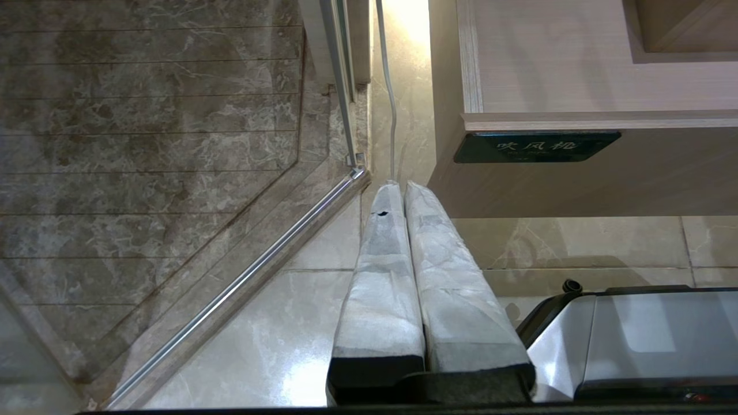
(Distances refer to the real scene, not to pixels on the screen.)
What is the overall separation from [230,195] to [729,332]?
0.72 meters

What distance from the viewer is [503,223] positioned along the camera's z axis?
0.68m

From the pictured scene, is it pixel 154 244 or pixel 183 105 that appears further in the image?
pixel 183 105

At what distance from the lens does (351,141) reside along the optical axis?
65.7 cm

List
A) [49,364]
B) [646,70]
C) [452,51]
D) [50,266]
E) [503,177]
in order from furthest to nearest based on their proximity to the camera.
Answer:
1. [50,266]
2. [49,364]
3. [646,70]
4. [452,51]
5. [503,177]

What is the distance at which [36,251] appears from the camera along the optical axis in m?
0.67

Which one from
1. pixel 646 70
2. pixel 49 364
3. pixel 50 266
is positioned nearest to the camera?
pixel 646 70

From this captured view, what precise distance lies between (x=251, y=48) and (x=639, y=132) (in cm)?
73.6

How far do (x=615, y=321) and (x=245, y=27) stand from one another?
823 millimetres

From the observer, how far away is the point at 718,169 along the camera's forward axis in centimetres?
28.8

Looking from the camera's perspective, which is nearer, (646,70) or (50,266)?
(646,70)

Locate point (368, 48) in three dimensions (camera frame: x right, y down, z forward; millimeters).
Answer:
(4, -275, 609)

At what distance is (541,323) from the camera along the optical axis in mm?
415

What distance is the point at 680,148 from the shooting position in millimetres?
250

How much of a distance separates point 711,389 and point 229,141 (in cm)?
77.2

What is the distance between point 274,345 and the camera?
0.63 m

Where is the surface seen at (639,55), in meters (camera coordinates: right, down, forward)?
(0.342, -0.201, 0.461)

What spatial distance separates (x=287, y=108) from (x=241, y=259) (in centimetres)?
30.8

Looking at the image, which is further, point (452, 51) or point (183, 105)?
point (183, 105)

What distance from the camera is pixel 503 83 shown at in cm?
45.7

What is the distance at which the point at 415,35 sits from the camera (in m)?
0.78

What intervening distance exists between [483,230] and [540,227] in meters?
0.10

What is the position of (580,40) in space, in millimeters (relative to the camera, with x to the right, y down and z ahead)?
(272, -223, 467)
